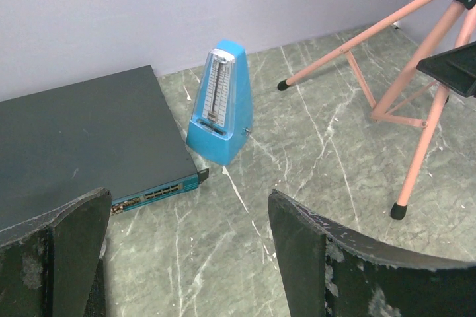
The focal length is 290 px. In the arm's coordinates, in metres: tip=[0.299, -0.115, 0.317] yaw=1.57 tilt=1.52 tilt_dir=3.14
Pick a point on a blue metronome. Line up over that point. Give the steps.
Blue metronome: at (221, 120)
Spot straight below the gripper: (195, 301)
Offset right in the picture ≈ 0.038 m
Offset up in the picture ≈ 0.251 m
Picture right, in the arm's axes = (cos(yaw), sin(yaw)) = (cos(1.57), sin(1.57)) = (0.001, 1.000)
Picture up, in the arm's axes = (-sin(yaw), cos(yaw)) = (-1.000, 0.001)
Move = offset right * picture right + offset up * picture up = 0.038 * (0.001, 1.000) + 0.251 * (-1.000, 0.001) = (-0.251, 0.038) m
Target = tip + move = (0.299, -0.115) + (-0.251, 0.038) = (0.048, -0.077) m
Distance to move = sqrt((-0.251)^2 + 0.038^2) = 0.254 m
Lined up before the move (within 0.02 m)? 0.254 >= 0.02, so no
